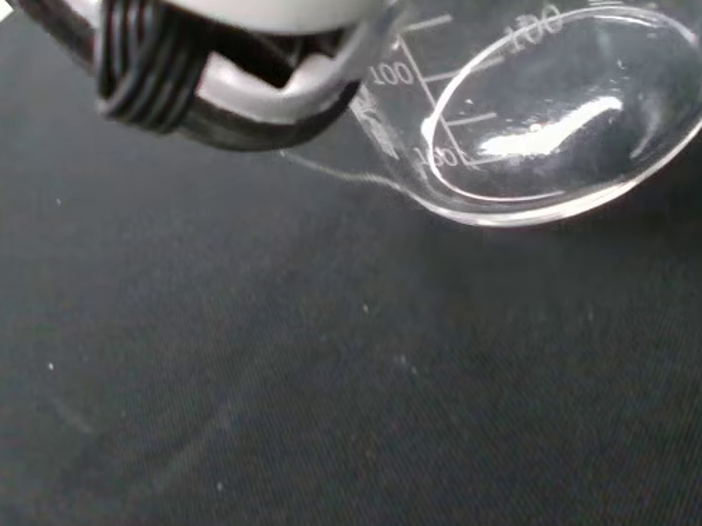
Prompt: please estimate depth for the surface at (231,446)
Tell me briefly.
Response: From the viewpoint of this photo, the surface at (231,446) is 0.159 m away.

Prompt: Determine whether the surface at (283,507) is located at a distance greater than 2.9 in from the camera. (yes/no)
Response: yes

